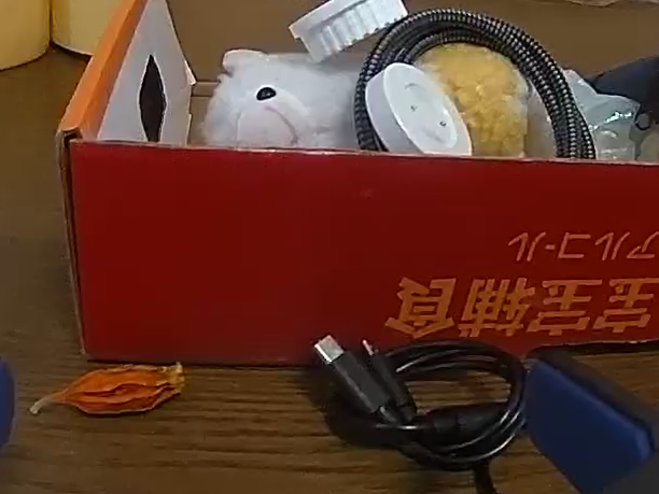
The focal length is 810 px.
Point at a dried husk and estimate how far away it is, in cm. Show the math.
Pixel: (115, 389)
Endpoints: (51, 392), (182, 389)
Apparent size = sqrt((182 - 51)^2 + (392 - 389)^2) = 131 px
Physical size ≈ 3.6 cm
Depth = focal length * physical size / apparent size = 810 * 3.6 / 131 = 22.3 cm
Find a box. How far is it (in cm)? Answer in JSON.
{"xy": [491, 260], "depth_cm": 21.2}
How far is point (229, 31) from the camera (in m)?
0.41
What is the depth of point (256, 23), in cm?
41.0
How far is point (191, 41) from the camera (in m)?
0.41
